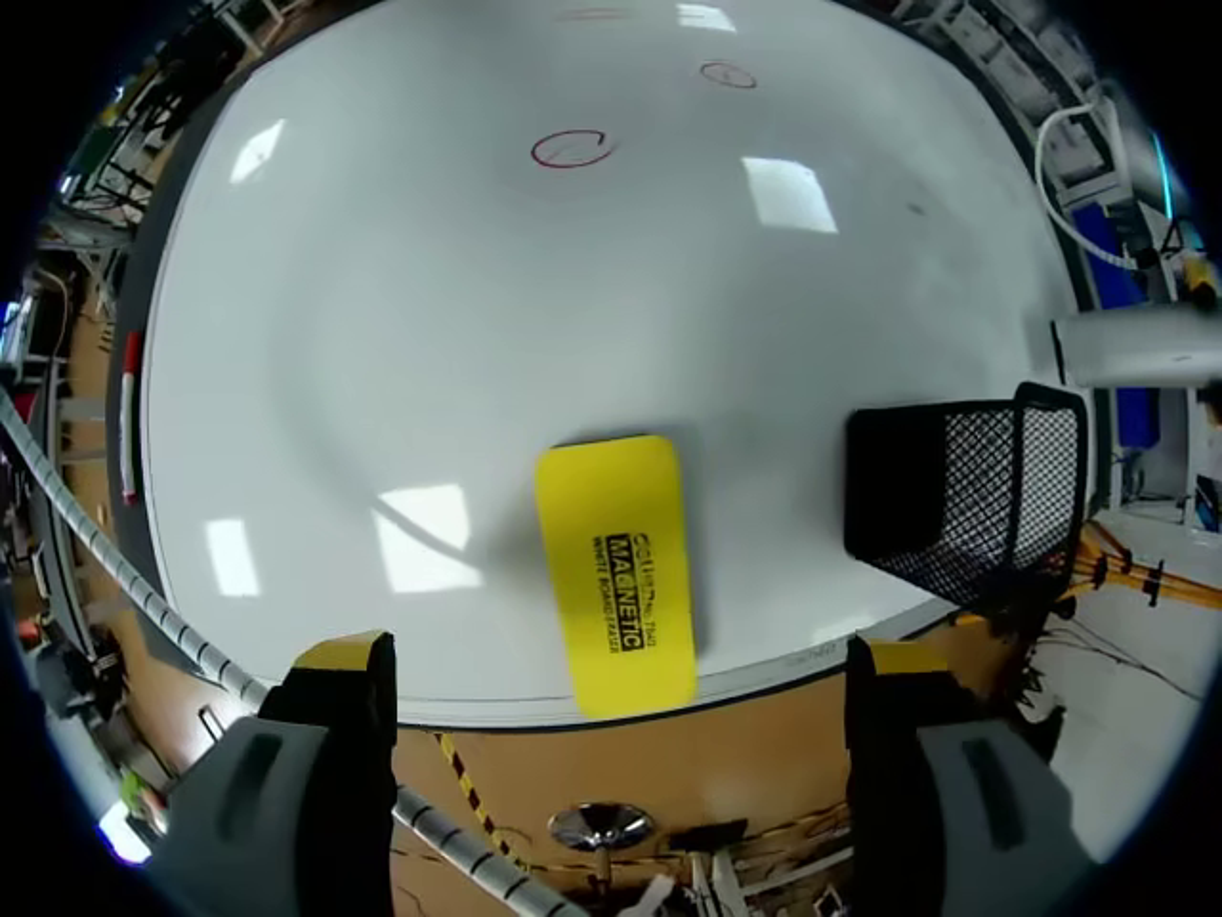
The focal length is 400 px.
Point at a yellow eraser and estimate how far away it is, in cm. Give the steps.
Location: (608, 497)
Edge pixels: (554, 585), (685, 569)
Size in the image = √((685 - 554)² + (585 - 569)²) = 132 px
Actual size ≈ 4.7 cm
Distance = focal length · actual size / size in the image = 400 · 4.7 / 132 = 14.2 cm
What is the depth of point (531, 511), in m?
0.158
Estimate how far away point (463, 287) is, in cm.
15.1
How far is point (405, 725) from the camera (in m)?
0.162
